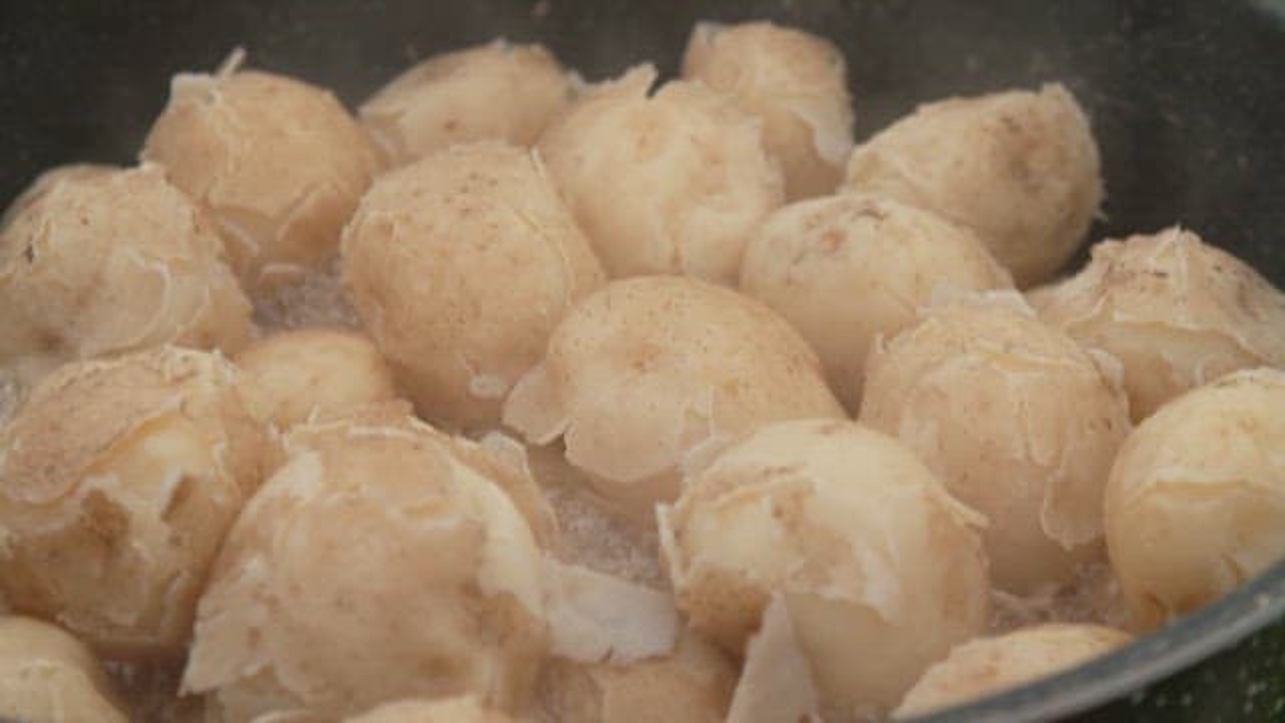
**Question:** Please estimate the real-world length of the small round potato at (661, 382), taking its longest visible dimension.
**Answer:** Looks like 1.9 inches.

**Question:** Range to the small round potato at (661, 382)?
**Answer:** I'd say 18.2 inches.

